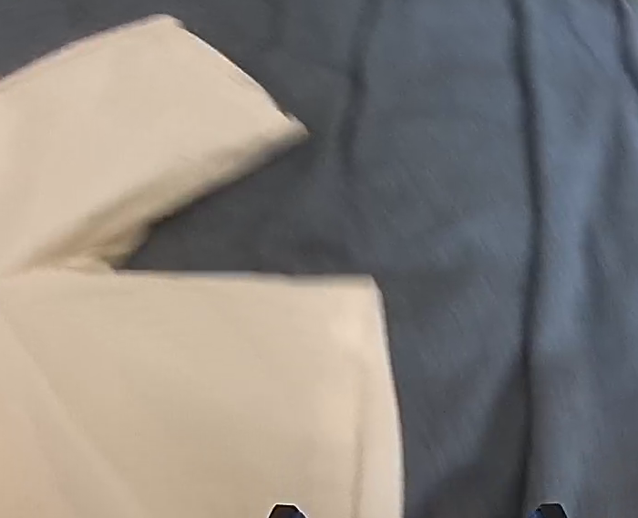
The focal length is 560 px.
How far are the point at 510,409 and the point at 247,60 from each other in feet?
0.97

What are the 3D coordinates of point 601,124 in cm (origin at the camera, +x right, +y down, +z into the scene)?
(18.7, -10.0, 34.4)

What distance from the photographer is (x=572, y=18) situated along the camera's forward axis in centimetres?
43.2

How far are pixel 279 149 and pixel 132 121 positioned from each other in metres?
0.09

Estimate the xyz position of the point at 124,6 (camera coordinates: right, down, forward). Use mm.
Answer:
(-176, -226, 441)

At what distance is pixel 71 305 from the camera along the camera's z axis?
24.0 cm

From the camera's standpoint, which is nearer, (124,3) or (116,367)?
(116,367)

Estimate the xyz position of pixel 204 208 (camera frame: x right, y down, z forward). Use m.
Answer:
(-0.061, -0.028, 0.298)

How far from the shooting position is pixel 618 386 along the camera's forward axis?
218mm

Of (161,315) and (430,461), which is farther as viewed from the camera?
(161,315)

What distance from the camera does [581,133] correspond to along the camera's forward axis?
13.19 inches

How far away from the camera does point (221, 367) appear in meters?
0.22

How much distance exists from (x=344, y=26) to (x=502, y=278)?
9.83 inches

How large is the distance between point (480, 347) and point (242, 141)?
17.0 centimetres

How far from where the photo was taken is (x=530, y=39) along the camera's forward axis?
0.40m

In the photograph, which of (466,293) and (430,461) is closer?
(430,461)

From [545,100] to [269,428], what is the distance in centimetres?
28.1

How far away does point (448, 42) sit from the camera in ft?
1.32

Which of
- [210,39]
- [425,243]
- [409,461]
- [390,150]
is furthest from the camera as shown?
[210,39]

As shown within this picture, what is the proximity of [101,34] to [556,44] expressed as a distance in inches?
14.19

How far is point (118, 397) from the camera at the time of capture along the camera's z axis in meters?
0.21

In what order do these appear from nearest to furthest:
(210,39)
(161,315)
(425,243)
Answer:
(161,315) < (425,243) < (210,39)

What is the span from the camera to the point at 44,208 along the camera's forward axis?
0.925 ft
